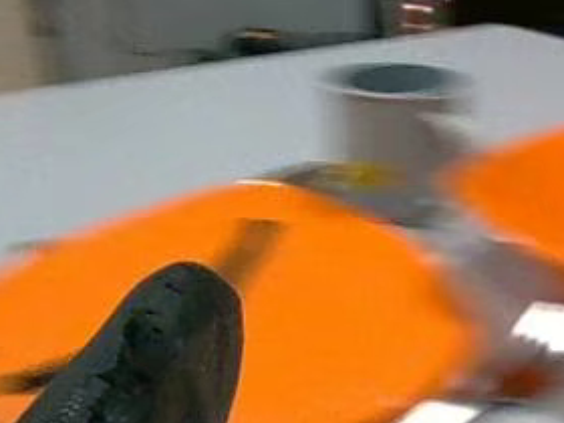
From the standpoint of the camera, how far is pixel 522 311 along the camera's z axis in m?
0.38

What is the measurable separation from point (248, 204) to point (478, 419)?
0.712 ft

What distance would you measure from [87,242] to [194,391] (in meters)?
0.39

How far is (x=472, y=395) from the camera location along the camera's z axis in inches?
12.58

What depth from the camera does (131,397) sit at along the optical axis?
70mm

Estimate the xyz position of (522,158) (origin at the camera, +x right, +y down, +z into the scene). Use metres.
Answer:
(0.129, -0.029, 0.429)

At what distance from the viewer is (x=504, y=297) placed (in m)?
0.39

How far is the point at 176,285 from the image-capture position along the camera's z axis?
0.296ft

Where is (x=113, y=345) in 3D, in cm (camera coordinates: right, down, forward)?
(-1.4, 1.2, 7.4)

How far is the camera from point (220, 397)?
0.09 metres

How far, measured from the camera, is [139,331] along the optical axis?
7.7 centimetres

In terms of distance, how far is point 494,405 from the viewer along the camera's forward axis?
318 millimetres

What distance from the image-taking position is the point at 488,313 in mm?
376

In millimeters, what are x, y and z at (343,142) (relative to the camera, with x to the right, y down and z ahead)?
(36, -39, 471)
